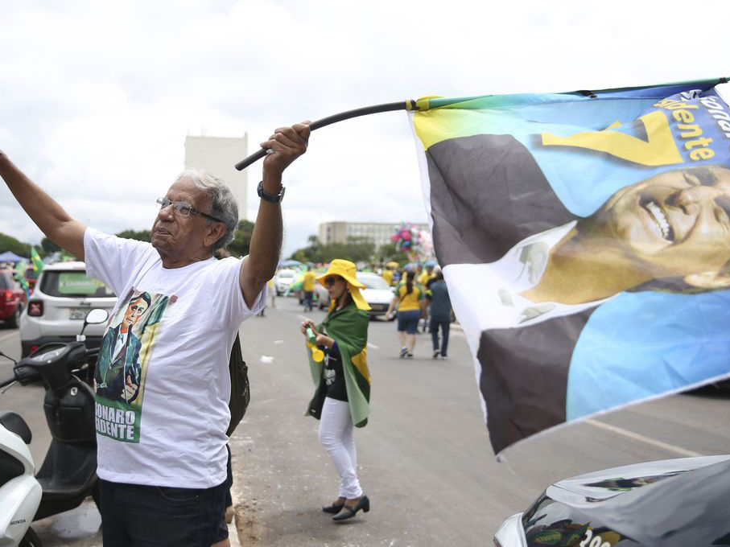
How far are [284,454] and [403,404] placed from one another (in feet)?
9.76

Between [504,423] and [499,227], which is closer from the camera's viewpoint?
[504,423]

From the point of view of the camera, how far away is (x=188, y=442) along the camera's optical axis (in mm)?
2369

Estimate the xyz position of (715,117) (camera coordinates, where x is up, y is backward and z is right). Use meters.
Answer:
(0.47, -2.18, 1.06)

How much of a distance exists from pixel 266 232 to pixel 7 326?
21571 mm

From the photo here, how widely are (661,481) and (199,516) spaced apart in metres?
1.51

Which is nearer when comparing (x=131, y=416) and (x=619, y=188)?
(x=619, y=188)

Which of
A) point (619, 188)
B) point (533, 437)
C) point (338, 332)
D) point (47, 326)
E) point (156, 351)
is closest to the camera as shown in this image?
point (533, 437)

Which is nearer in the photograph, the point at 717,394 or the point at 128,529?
the point at 128,529

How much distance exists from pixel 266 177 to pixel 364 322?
10.9 ft

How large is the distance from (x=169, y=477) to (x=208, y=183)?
1.04 meters

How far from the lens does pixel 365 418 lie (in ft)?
16.9

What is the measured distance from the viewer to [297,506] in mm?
5314

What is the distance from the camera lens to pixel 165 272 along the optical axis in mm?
2569

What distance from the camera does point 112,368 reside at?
7.98ft

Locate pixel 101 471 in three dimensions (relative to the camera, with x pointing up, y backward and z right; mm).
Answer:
(-686, -2459, -910)

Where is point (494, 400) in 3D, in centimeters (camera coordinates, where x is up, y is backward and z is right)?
(-31, -175, 32)

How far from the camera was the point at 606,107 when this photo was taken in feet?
7.45

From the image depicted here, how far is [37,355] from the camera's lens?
159 inches

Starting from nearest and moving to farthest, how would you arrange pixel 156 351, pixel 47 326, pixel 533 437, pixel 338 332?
pixel 533 437 → pixel 156 351 → pixel 338 332 → pixel 47 326

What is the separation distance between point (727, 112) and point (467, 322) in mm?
1111

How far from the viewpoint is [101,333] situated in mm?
9276

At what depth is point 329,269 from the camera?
221 inches
